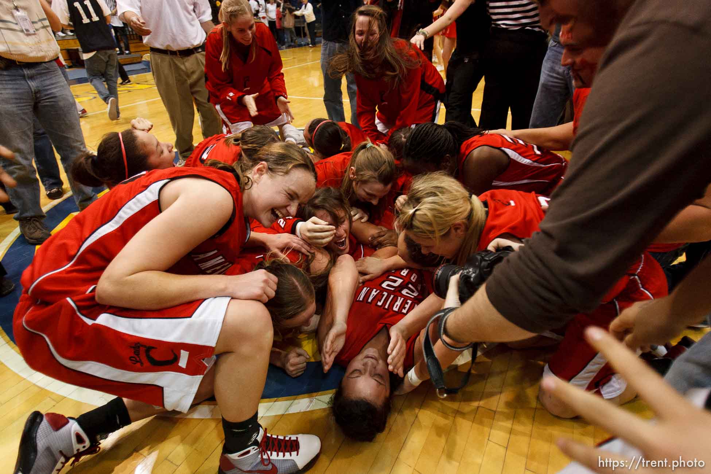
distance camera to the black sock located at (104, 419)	1.28m
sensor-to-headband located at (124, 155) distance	1.56m
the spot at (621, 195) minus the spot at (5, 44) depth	-1.26m
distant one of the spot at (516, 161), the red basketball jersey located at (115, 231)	the spot at (516, 161)
